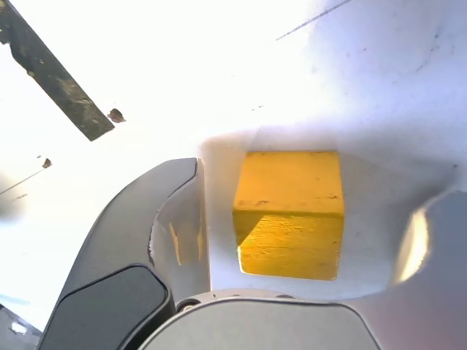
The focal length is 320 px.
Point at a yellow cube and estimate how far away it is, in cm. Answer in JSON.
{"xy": [288, 208], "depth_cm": 10.9}
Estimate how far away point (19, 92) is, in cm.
16.2
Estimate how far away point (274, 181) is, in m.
0.124
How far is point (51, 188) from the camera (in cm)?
20.6
